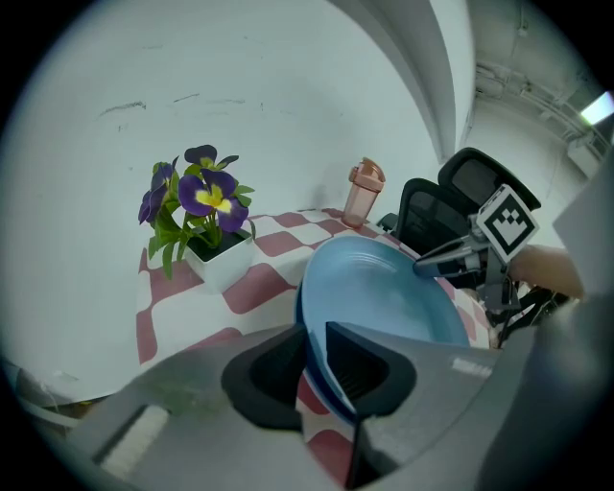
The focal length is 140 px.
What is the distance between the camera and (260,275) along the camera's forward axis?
0.201m

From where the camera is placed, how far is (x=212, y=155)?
0.337 feet

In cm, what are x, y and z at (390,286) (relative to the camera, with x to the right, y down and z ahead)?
(12.1, 5.6, 19.4)

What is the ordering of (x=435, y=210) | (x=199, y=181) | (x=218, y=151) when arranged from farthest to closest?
(x=435, y=210)
(x=218, y=151)
(x=199, y=181)

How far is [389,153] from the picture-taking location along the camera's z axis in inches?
21.07

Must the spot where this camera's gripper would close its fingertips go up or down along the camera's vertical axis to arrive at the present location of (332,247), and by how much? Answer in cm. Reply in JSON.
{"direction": "up", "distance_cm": 5.5}

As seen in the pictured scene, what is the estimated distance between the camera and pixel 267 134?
238 mm

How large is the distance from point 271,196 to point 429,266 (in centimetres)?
34.9

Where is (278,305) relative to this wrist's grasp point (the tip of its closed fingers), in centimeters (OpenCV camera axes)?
(-4.6, 1.7, 6.1)

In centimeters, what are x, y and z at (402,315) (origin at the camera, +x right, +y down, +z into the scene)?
(12.6, 9.1, 16.5)

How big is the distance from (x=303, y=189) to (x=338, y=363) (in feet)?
1.267

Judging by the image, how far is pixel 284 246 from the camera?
267mm

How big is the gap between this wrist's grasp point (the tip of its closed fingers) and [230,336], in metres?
0.099

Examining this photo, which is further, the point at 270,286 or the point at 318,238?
the point at 318,238

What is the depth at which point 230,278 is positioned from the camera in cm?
16.1

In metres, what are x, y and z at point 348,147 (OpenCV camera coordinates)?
(0.121, -0.314, 0.383)

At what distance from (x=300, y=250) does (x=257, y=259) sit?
81 millimetres

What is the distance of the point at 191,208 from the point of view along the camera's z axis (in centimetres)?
7.8

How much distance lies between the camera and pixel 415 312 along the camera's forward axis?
17.1cm

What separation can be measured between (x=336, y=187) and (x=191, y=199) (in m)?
0.448

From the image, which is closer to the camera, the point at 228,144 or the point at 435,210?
the point at 228,144

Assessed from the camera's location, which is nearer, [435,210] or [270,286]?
[270,286]

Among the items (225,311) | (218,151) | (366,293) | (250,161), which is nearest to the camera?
(225,311)

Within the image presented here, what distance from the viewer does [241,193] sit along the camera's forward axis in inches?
5.19

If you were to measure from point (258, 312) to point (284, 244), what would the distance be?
0.144 metres

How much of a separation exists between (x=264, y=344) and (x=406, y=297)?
0.677ft

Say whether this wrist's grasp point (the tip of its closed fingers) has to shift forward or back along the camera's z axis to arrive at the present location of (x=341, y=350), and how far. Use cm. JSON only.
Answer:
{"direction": "back", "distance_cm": 2.9}
